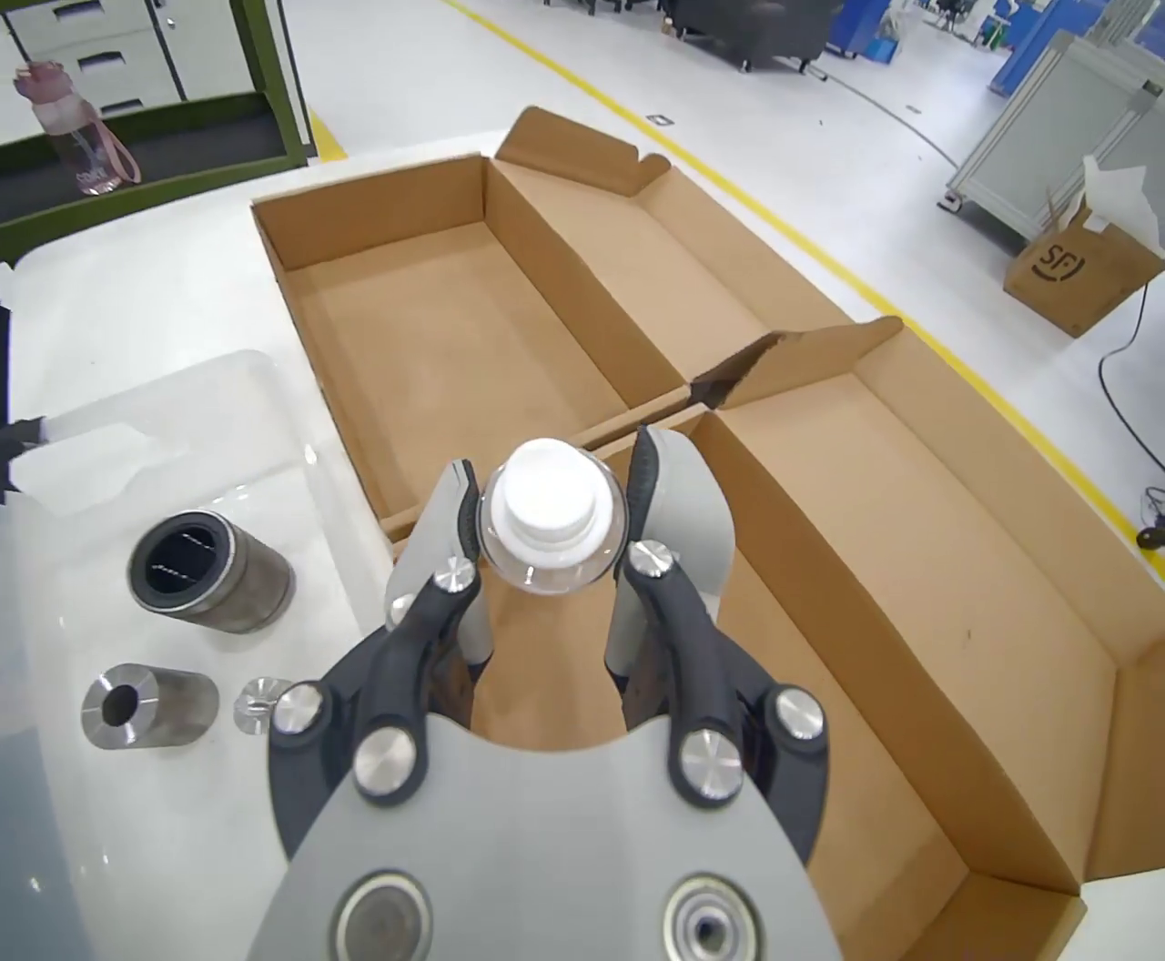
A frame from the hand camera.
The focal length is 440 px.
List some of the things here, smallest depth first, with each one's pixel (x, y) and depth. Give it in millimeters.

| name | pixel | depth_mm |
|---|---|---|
| metal cylinder | [127, 705] | 188 |
| brown cardboard carton | [892, 878] | 214 |
| metal cylinder | [198, 567] | 225 |
| open cardboard box | [984, 656] | 229 |
| open cardboard box | [567, 283] | 366 |
| blue bin | [879, 50] | 3016 |

